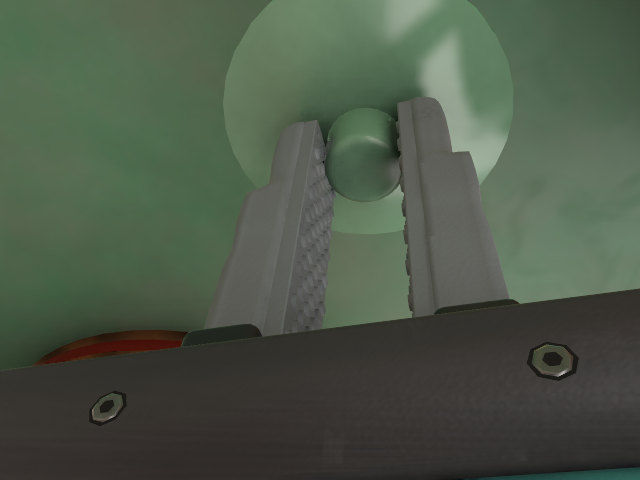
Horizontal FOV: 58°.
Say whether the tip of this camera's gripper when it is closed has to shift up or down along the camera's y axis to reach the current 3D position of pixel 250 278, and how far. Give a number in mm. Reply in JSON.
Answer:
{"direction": "down", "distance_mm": 32}

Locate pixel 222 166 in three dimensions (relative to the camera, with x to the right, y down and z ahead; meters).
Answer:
(-0.046, -0.035, 0.269)

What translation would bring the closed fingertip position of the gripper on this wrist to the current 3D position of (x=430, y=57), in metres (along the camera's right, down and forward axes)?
(0.016, -0.020, -0.008)

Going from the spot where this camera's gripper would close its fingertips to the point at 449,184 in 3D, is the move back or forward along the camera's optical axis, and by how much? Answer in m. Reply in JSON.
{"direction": "back", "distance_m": 0.043}

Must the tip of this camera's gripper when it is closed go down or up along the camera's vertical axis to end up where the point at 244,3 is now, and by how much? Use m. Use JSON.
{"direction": "up", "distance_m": 0.066}

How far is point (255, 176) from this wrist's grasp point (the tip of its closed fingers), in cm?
3.9

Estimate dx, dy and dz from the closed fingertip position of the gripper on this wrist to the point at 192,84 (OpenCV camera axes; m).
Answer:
(-0.066, -0.041, 0.094)

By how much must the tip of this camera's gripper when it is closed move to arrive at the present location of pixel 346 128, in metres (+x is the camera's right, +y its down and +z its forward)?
(-0.005, -0.002, -0.011)

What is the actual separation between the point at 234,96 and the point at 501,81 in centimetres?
7.1

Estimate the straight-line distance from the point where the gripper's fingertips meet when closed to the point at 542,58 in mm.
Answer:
118

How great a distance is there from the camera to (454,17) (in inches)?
5.49

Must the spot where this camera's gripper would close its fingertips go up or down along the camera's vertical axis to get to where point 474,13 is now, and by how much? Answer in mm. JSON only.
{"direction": "up", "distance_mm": 30}

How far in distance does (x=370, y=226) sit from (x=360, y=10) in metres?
0.067

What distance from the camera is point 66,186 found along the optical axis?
28.3 centimetres

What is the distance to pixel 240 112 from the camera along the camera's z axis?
15.9 cm

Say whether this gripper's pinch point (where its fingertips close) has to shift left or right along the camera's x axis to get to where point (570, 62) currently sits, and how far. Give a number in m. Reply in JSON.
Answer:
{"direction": "right", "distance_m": 0.088}

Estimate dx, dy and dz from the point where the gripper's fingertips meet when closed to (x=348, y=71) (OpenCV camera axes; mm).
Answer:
(-5, -17, -7)

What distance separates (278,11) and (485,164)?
0.071 meters

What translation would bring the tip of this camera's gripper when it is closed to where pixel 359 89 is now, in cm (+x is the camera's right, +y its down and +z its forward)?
(-0.2, -1.3, -0.6)

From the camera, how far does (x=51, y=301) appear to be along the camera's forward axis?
0.337 metres
